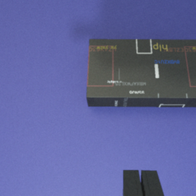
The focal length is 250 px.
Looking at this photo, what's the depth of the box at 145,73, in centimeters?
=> 38.9 cm
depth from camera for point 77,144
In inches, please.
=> 15.2 in
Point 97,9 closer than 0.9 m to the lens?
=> yes
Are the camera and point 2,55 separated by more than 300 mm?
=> yes
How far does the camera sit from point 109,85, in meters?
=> 0.383 m
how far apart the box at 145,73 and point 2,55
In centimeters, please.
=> 26.4 cm
